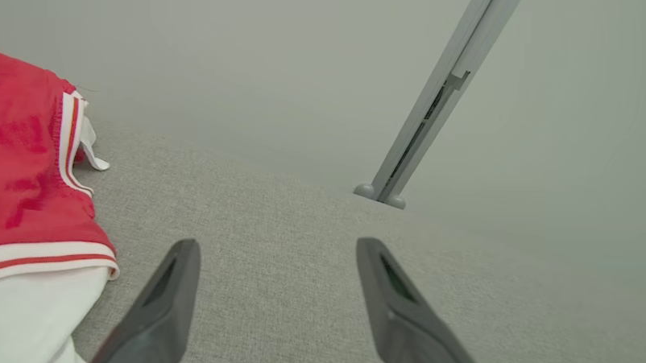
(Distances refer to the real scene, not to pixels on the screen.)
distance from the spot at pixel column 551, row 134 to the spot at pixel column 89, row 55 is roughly 0.88 metres
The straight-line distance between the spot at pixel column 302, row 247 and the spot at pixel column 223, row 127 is 0.51 metres.
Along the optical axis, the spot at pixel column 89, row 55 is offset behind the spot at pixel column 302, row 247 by 0.38 metres.
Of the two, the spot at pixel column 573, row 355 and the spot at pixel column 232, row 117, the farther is the spot at pixel column 232, row 117.
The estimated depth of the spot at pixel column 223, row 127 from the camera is 0.78 metres.
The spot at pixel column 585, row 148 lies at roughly 0.82 metres from the camera.
